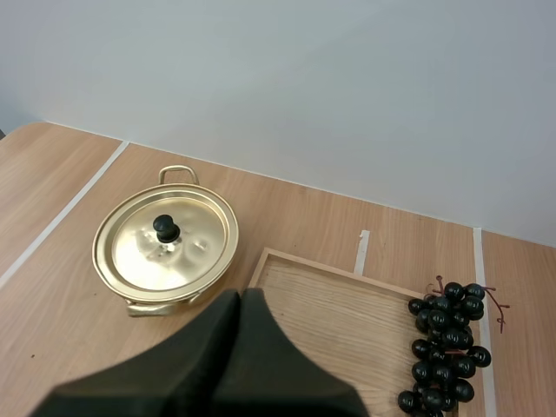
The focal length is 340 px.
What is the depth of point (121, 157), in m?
0.588
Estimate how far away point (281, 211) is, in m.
0.523
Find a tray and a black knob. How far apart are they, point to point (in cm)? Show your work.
Tray: at (350, 321), depth ≈ 40.9 cm
Black knob: at (167, 229), depth ≈ 38.0 cm
Difference across the image ≈ 24.1 cm
Depth difference = 40.9 - 38.0 = 2.9 cm
Straight-line distance = √(difference across the image² + depth difference²) = √(24.1² + 2.9²) = 24.3 cm
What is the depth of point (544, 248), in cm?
49.2
